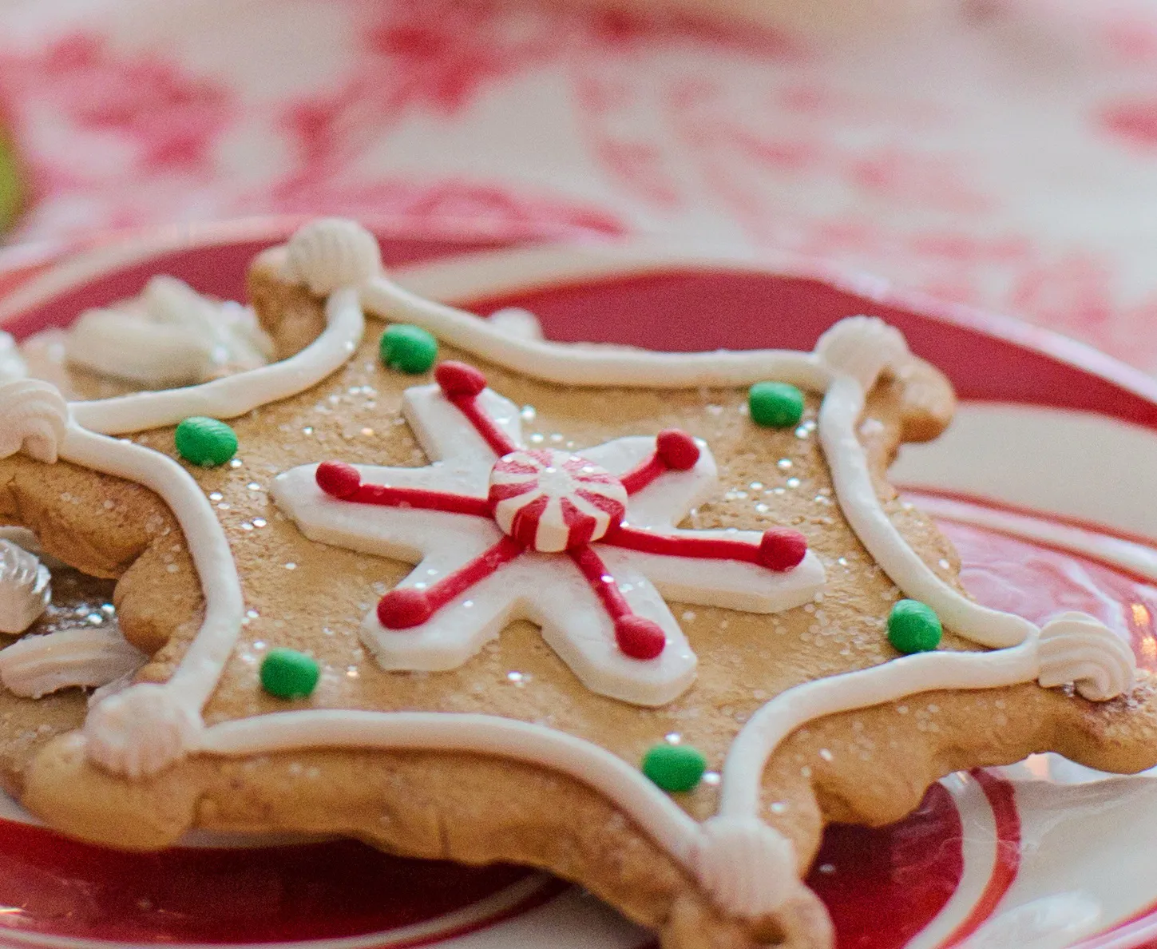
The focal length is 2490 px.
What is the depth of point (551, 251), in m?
0.273
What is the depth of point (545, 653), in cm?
19.5
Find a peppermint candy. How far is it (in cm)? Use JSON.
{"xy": [554, 499], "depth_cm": 20.1}
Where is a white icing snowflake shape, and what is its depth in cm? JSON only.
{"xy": [545, 543], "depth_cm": 20.0}
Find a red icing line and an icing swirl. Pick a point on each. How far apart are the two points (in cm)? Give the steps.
Red icing line: at (684, 545), depth ≈ 20.3 cm
Icing swirl: at (169, 337), depth ≈ 24.8 cm
Gap in the image plane ≈ 5.3 cm
Depth gap = 24.8 - 20.3 = 4.5 cm
Distance = sqrt(gap in the image plane^2 + depth gap^2) = sqrt(5.3^2 + 4.5^2) = 7.0 cm
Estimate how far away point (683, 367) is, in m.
0.226
